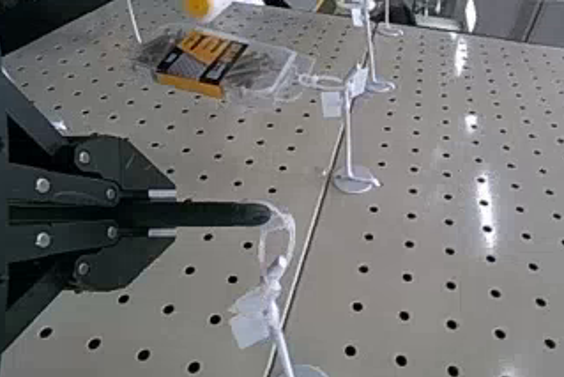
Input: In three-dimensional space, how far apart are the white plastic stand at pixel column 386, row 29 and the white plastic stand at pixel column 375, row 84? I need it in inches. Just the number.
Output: 7.3
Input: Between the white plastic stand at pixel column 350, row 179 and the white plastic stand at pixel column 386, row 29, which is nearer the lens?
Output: white plastic stand at pixel column 350, row 179
